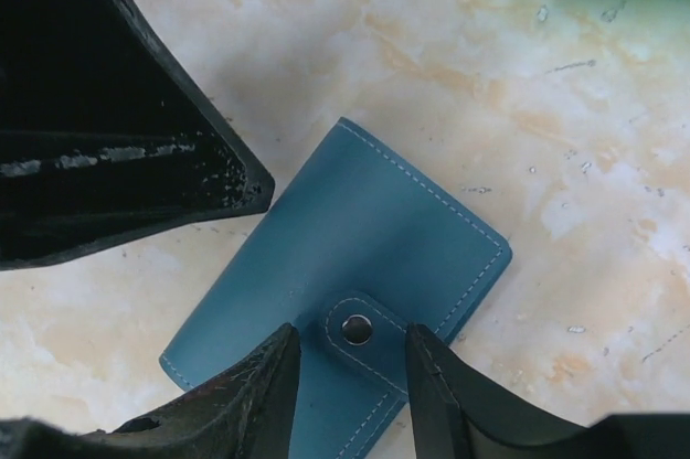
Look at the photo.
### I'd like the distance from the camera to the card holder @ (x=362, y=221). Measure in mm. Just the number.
157

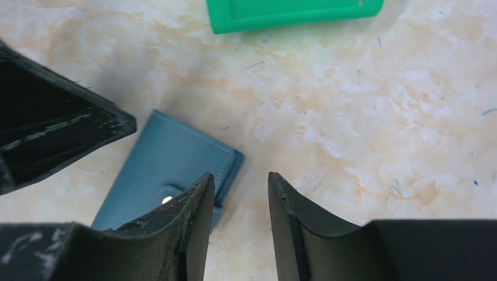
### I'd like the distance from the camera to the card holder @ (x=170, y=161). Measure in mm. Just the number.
182

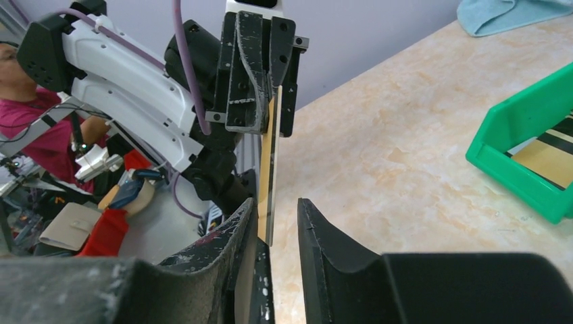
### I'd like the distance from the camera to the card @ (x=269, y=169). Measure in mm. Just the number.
172

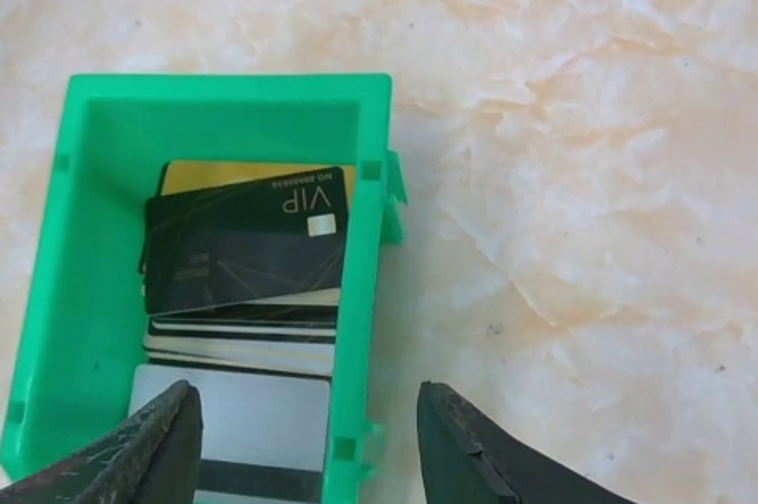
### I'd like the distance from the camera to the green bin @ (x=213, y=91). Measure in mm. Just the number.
235

